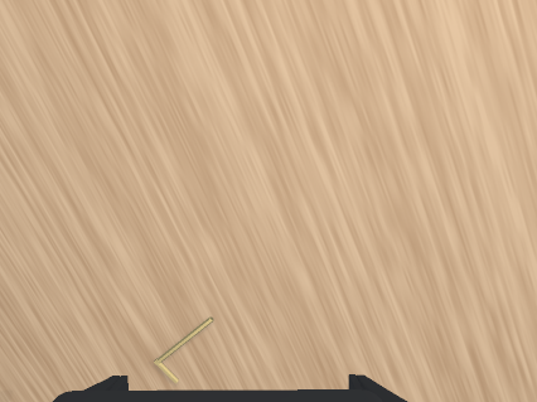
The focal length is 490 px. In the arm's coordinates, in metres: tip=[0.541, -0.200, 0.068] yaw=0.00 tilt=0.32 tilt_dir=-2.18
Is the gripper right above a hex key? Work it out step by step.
Hex key: at (178, 345)
Spot straight below the gripper: (292, 247)
Gap right in the picture ≈ -0.072 m
Gap up in the picture ≈ -0.071 m
Picture right, in the arm's axes = (cos(yaw), sin(yaw)) = (cos(0.00), sin(0.00)) = (1.000, 0.000)
Picture up, in the arm's axes = (-sin(yaw), cos(yaw)) = (0.000, 1.000)
Move = gap right × picture right + gap up × picture up = -0.072 × (1.000, 0.000) + (-0.071) × (0.000, 1.000) = (-0.072, -0.071) m
Goal = tip + move = (0.541, -0.200) + (-0.072, -0.071) = (0.469, -0.271) m
Length of the move = √((-0.072)² + (-0.071)²) = 0.101 m
Lined up (within 0.02 m)? 0.101 ≥ 0.02, so no
